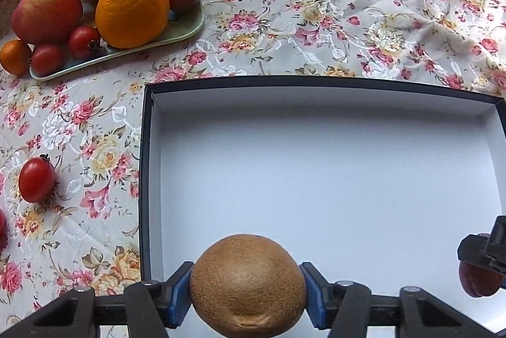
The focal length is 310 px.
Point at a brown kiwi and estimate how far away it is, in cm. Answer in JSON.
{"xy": [247, 287], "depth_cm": 10.5}
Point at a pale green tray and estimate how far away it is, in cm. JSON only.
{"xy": [181, 31], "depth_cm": 25.8}
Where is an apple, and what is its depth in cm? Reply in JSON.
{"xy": [45, 9], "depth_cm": 19.5}
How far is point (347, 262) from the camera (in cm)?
21.3
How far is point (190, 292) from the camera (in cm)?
11.7
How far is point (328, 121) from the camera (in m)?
0.236
